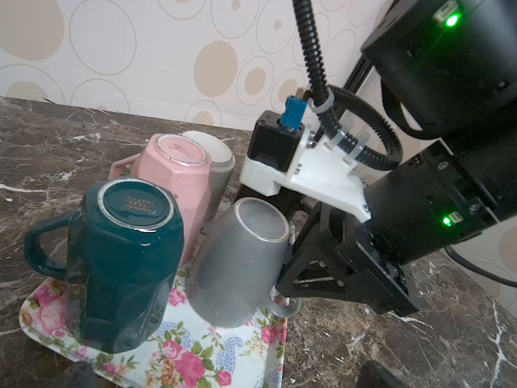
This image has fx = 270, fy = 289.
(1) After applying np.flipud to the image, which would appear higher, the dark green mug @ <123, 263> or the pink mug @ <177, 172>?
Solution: The dark green mug.
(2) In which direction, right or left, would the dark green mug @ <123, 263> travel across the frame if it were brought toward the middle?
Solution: Right.
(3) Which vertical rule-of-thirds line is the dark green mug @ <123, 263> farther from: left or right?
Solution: Right.
